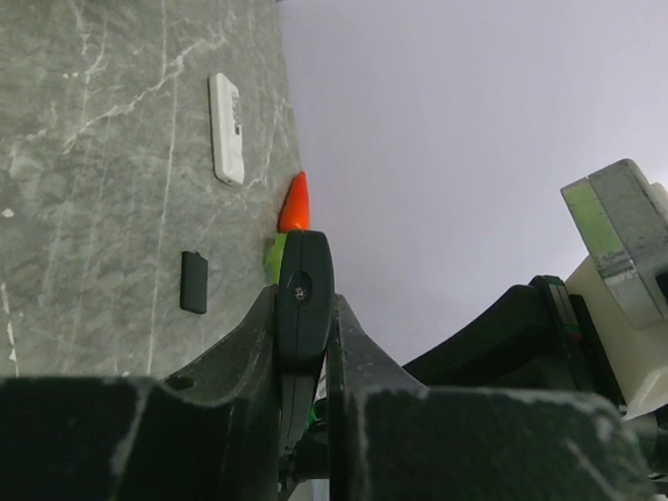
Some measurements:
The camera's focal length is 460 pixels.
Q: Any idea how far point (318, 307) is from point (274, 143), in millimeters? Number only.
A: 653
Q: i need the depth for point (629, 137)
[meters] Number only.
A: 0.726
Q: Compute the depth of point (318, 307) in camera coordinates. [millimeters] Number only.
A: 105
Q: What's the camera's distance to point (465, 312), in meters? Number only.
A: 0.800
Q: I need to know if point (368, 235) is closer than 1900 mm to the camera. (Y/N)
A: Y.
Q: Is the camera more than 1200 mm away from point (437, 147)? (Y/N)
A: N.
